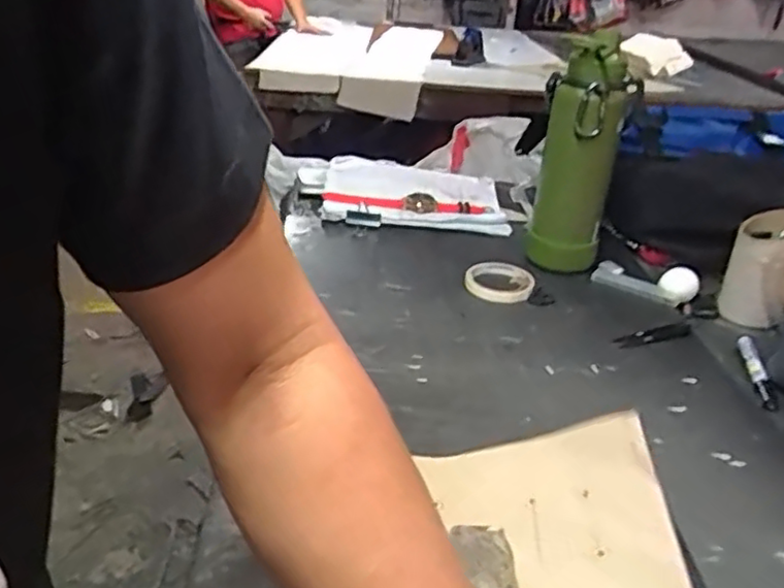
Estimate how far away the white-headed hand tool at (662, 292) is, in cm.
91.7
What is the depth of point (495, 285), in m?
0.873
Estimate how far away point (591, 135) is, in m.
0.865
